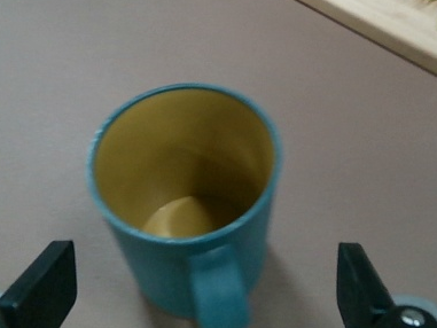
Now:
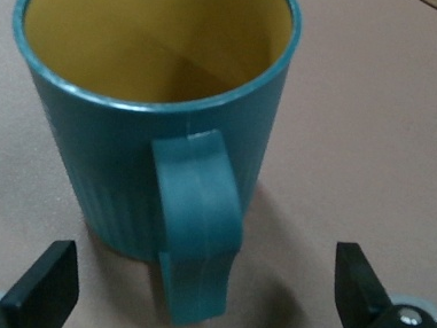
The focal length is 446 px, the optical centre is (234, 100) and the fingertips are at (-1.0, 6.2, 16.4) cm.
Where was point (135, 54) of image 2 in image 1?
[165, 161]
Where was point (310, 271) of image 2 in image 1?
[312, 316]
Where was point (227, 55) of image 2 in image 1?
[235, 158]
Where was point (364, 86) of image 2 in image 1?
[352, 148]
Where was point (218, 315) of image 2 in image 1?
out of view
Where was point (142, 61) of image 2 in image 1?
[171, 164]
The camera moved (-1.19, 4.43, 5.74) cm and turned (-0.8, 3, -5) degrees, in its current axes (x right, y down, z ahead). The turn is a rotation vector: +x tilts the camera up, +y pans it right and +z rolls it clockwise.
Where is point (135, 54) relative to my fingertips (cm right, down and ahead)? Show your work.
Same point in image 1: (165, 161)
Lens distortion: small
Without the rotation = (165, 161) rotated by (0.8, -3, 5) degrees = (136, 148)
Parallax in y = 148 − 54 = 94 px
Pixels from centre = 148 − 100 = 48 px
Depth = (focal length × move down − pixels from centre × move ahead) / parallax = (446 × 4.43 − 48 × 5.74) / 94 = (1975.78 − 275.52) / 94 = 1700.26 / 94 = 18.1 cm
Right of the camera = (x − centre x) × depth / focal length = (135 − 234) × 18.1 / 446 = -4.0 cm
Down from the camera = (y − centre y) × depth / focal length = (54 − 100) × 18.1 / 446 = -1.9 cm
From the fingertips = (right, down, depth) − fingertips = (-4.0, -1.9, 18.1) − (-1.0, 6.2, 16.4) = (-3.0, -8.1, 1.7) cm
Would closing now pinch that exact spot? no
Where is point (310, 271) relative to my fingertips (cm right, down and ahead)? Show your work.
Same point in image 1: (312, 316)
Lens distortion: small
Without the rotation = (312, 316) rotated by (0.8, -3, 5) degrees = (269, 312)
Parallax in x = 269 − 310 = -41 px
Pixels from centre = 269 − 234 = 35 px
Depth = (focal length × move right − pixels from centre × move ahead) / parallax = (446 × (-1.19) − 35 × 5.74) / (-41) = (-530.74 − 200.9) / (-41) = -731.64 / (-41) = 17.8 cm
Right of the camera = (x − centre x) × depth / focal length = (310 − 234) × 17.8 / 446 = 3.0 cm
Down from the camera = (y − centre y) × depth / focal length = (271 − 100) × 17.8 / 446 = 6.8 cm
From the fingertips = (right, down, depth) − fingertips = (3.0, 6.8, 17.8) − (-1.0, 6.2, 16.4) = (4.0, 0.6, 1.4) cm
Would closing now pinch that exact spot? maybe
